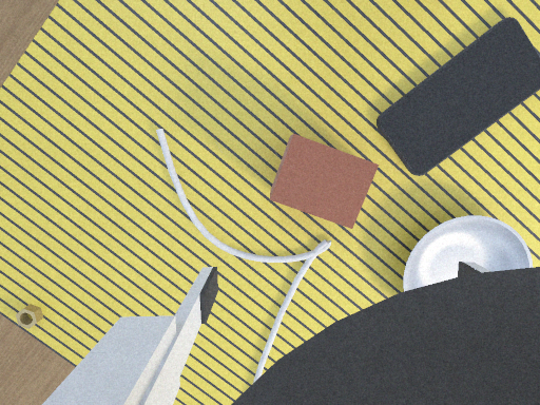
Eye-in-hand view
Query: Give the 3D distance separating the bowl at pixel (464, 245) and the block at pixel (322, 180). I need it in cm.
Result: Straight line: 17.0 cm.
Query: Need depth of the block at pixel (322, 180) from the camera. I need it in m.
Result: Somewhere near 0.259 m.
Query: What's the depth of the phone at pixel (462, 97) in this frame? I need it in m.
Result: The camera is 0.291 m from the phone at pixel (462, 97).
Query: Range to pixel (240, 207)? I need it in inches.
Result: Close to 12.5 in.
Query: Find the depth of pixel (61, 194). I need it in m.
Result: Around 0.316 m.
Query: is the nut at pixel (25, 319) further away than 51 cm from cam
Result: no
